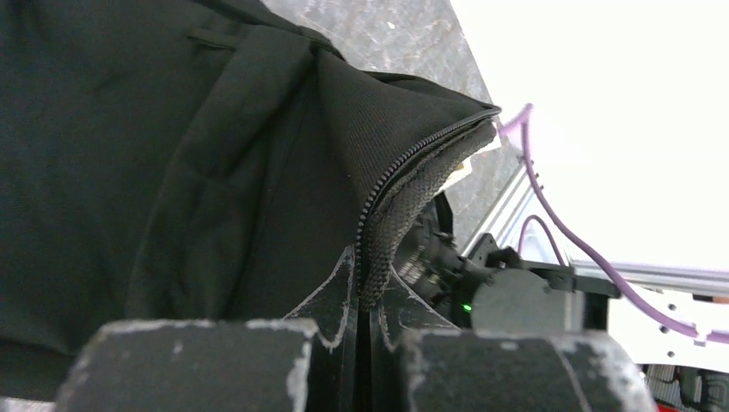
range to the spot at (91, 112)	251 millimetres
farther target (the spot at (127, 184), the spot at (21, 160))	the spot at (127, 184)
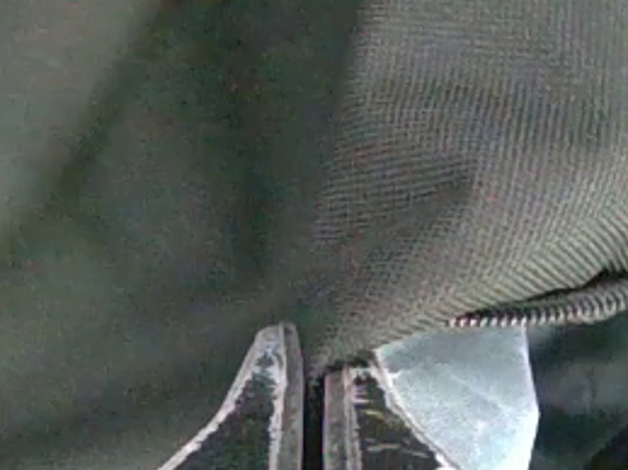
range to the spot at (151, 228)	197 millimetres
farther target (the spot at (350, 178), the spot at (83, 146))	the spot at (83, 146)
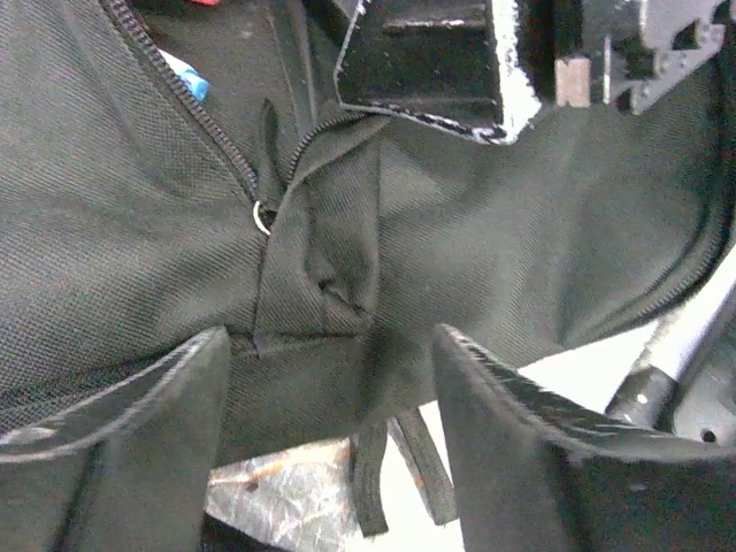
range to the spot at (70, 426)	75 millimetres
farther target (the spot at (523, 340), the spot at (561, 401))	the spot at (523, 340)
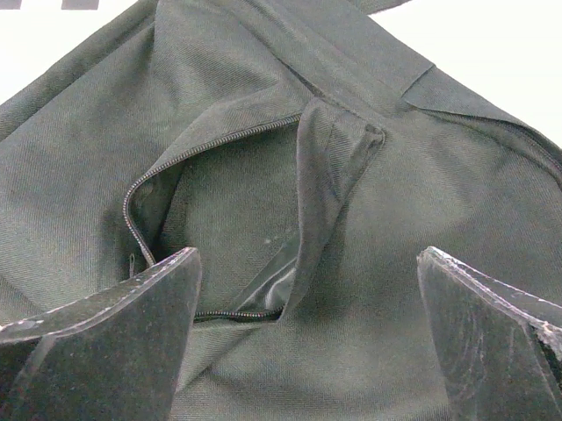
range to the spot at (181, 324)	129 millimetres
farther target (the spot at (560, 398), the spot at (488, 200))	the spot at (488, 200)
